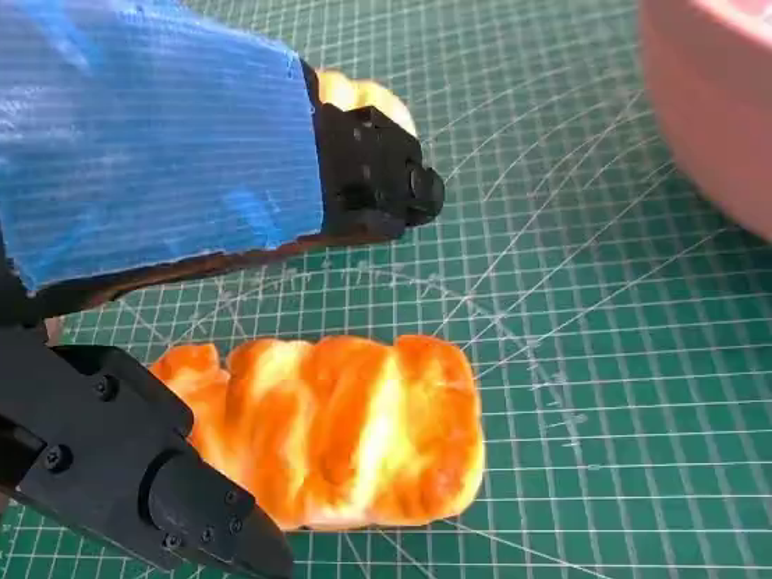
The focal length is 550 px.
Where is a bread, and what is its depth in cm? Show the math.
Location: (346, 431)
Edges: (315, 344), (322, 528)
Apparent span = √((322 - 315)² + (528 - 344)²) = 184 px
Actual span ≈ 5.5 cm
Distance from the camera = focal length · actual span / apparent span = 550 · 5.5 / 184 = 16.4 cm
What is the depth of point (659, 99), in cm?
16.6
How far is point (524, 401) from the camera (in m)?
0.188
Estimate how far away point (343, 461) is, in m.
0.148
